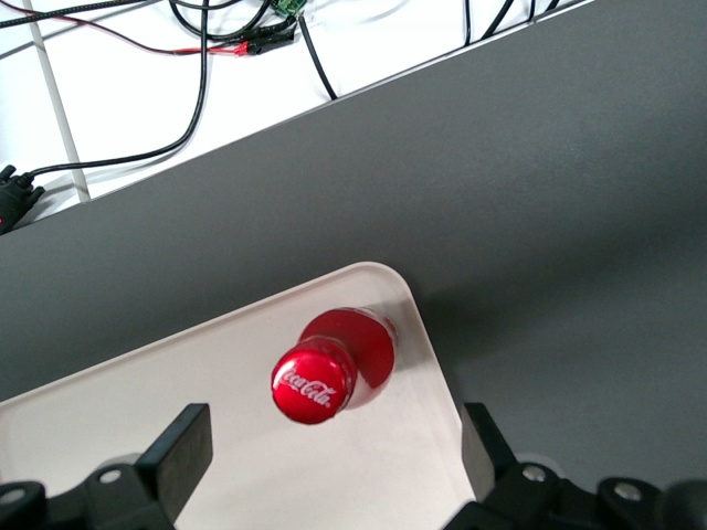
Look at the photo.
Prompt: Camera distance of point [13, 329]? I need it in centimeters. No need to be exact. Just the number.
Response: 35

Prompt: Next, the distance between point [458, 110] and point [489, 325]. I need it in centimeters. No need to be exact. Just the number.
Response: 17

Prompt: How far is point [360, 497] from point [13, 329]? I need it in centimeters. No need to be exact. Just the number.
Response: 31

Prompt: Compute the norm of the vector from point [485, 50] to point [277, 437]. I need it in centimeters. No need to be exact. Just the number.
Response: 34

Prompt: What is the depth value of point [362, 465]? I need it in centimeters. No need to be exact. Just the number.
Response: 31

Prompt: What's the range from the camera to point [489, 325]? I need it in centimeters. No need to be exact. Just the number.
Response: 31

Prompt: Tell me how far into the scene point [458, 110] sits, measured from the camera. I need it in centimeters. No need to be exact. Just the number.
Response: 33

